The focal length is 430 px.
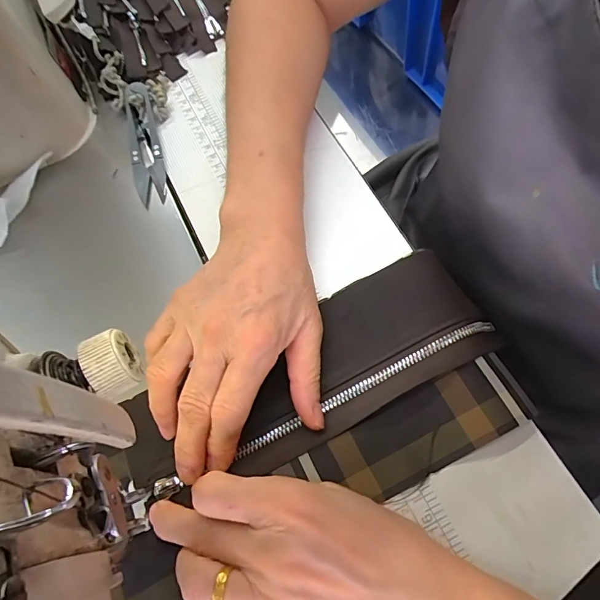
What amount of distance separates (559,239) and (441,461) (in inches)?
4.99

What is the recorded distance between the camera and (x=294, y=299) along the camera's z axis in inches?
9.18

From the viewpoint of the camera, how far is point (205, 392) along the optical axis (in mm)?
213

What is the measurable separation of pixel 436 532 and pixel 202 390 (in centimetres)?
13.7

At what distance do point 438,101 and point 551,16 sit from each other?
1.621ft

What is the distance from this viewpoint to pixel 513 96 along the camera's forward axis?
0.21 meters

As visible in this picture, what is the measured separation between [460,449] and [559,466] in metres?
0.05

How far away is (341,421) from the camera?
0.24 meters

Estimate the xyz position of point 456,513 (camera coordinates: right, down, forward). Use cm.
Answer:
(8.0, 10.9, 21.9)

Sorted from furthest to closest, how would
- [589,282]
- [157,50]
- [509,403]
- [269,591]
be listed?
[157,50] > [509,403] > [589,282] > [269,591]

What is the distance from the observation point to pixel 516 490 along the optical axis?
0.22 m

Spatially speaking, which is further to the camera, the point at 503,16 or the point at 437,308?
the point at 437,308

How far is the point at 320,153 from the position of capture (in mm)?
310

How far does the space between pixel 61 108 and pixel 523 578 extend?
40.3cm

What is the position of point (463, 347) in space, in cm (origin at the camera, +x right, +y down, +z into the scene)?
(9.2, 2.7, 24.4)

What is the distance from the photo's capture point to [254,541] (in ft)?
0.59

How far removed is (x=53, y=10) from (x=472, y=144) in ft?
0.91

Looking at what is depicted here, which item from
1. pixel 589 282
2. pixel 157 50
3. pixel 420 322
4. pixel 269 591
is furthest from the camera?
pixel 157 50

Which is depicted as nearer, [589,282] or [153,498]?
[589,282]

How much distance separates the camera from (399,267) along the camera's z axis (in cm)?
26.6

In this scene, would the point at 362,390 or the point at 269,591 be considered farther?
the point at 362,390

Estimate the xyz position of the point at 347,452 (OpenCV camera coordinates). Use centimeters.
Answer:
(2.6, 8.3, 23.4)

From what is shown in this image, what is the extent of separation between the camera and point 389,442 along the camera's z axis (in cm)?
23.4
